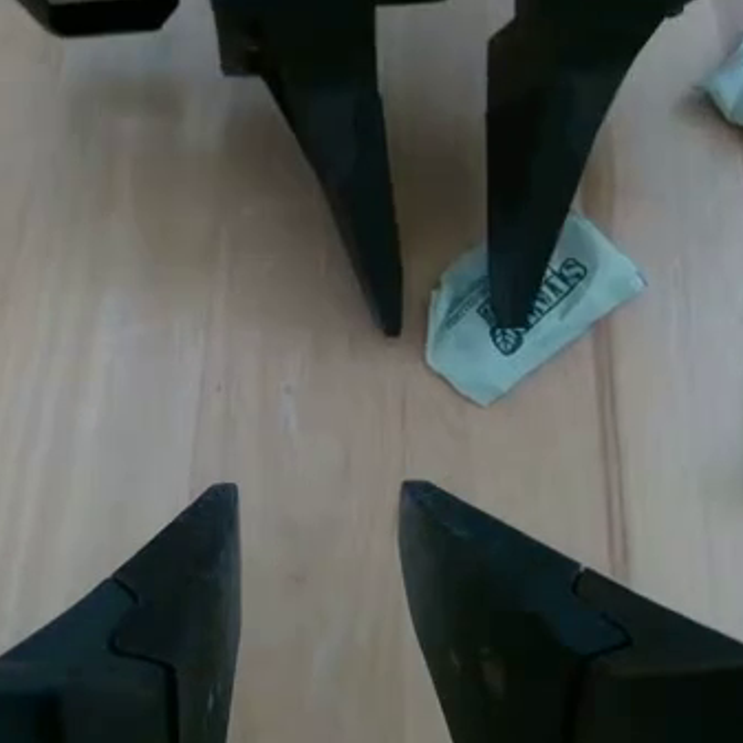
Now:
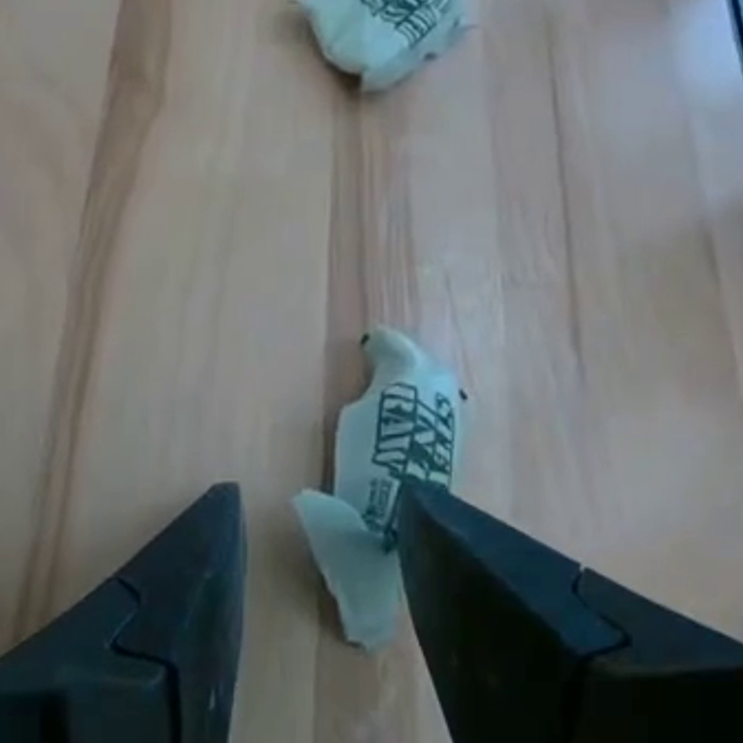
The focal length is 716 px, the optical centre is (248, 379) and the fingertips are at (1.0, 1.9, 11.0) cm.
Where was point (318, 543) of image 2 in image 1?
out of view
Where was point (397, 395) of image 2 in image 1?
out of view
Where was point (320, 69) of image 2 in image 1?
[726, 130]
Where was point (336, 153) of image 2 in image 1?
out of view
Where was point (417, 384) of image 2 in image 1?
out of view
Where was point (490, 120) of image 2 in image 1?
out of view
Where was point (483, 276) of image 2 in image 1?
out of view
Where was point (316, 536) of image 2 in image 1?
out of view
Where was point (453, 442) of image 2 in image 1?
out of view
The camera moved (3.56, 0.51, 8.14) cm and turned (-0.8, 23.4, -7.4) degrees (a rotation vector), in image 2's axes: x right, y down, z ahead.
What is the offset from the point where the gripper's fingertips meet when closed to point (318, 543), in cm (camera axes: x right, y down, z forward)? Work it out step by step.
Match in image 1: out of view, so can't triangulate
Depth ≈ 10.6 cm
Right of the camera = (x − centre x) × depth / focal length = (318 − 248) × 10.6 / 716 = 1.0 cm
Down from the camera = (y − centre y) × depth / focal length = (543 − 379) × 10.6 / 716 = 2.4 cm
Offset = (right, down, depth) − fingertips = (1.0, 2.4, 10.6) − (1.0, 1.9, 11.0) = (0.0, 0.5, -0.4) cm
Between the fingers? yes
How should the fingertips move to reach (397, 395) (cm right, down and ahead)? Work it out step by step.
Match in image 1: out of view, so can't triangulate
Depth ≈ 12.2 cm
Right of the camera = (x − centre x) × depth / focal length = (397 − 248) × 12.2 / 716 = 2.5 cm
Down from the camera = (y − centre y) × depth / focal length = (395 − 379) × 12.2 / 716 = 0.3 cm
Offset = (right, down, depth) − fingertips = (2.5, 0.3, 12.2) − (1.0, 1.9, 11.0) = (1.5, -1.6, 1.2) cm
Between the fingers? no
